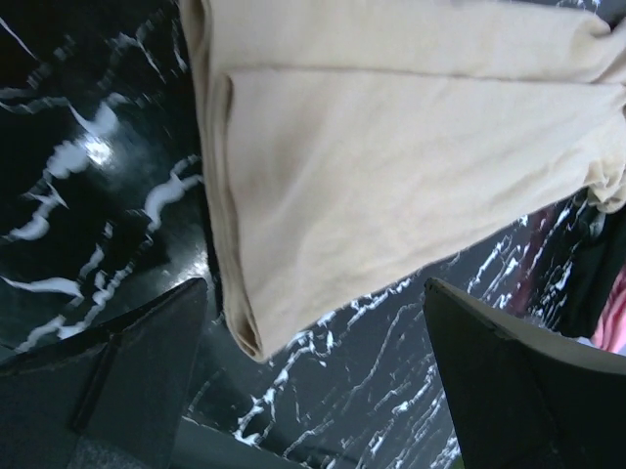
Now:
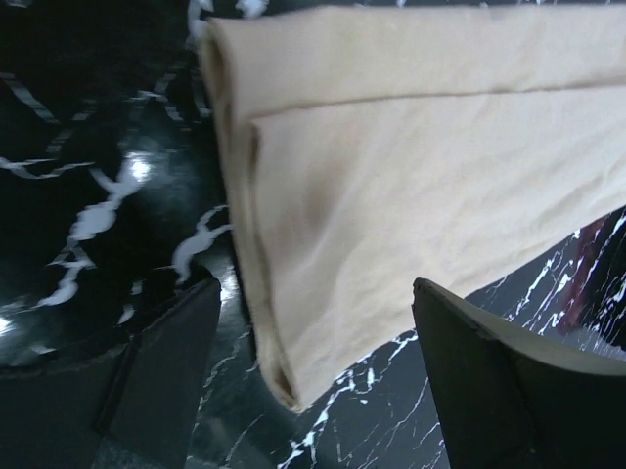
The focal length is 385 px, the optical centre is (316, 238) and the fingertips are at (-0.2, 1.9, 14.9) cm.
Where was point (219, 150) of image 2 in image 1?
[196, 101]
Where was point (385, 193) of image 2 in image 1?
[349, 161]
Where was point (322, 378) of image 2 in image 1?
[283, 330]
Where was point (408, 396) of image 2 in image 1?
[365, 362]
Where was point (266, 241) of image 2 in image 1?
[236, 194]
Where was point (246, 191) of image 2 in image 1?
[219, 143]
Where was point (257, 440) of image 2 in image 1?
[219, 393]
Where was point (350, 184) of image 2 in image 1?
[316, 148]
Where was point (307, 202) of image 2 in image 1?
[275, 162]
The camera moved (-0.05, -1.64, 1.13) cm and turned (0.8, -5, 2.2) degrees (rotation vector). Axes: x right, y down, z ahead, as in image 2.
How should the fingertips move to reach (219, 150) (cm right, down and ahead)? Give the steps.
In image 1: (196, 101)
Lens distortion: small
Without the rotation = (196, 101) rotated by (-0.8, 5, -2.2) degrees = (228, 114)
Shift in y = 114 - 150 = -36 px
Pixels from centre = 114 - 238 = -124 px
Depth = (focal length · move down - pixels from centre · move ahead) / shift = (385 · (-1.64) - (-124) · 1.13) / (-36) = (-631.4 - (-140.12)) / (-36) = -491.28 / (-36) = 13.6 cm
Right of the camera = (x - centre x) · depth / focal length = (219 - 316) · 13.6 / 385 = -3.4 cm
Down from the camera = (y - centre y) · depth / focal length = (150 - 238) · 13.6 / 385 = -3.1 cm
Offset = (right, down, depth) - fingertips = (-3.4, -3.1, 13.6) - (-0.2, 1.9, 14.9) = (-3.2, -5.0, -1.3) cm
If I closed now, would that point be between the fingertips? no
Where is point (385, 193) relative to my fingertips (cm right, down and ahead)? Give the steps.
In image 1: (349, 161)
Lens distortion: small
Without the rotation = (349, 161) rotated by (-0.8, 5, -2.2) degrees = (380, 164)
Shift in y = 164 - 193 = -29 px
Pixels from centre = 164 - 238 = -74 px
Depth = (focal length · move down - pixels from centre · move ahead) / shift = (385 · (-1.64) - (-74) · 1.13) / (-29) = (-631.4 - (-83.62)) / (-29) = -547.78 / (-29) = 18.9 cm
Right of the camera = (x - centre x) · depth / focal length = (385 - 316) · 18.9 / 385 = 3.4 cm
Down from the camera = (y - centre y) · depth / focal length = (193 - 238) · 18.9 / 385 = -2.2 cm
Offset = (right, down, depth) - fingertips = (3.4, -2.2, 18.9) - (-0.2, 1.9, 14.9) = (3.6, -4.1, 4.0) cm
If I closed now, would that point be between the fingertips? no
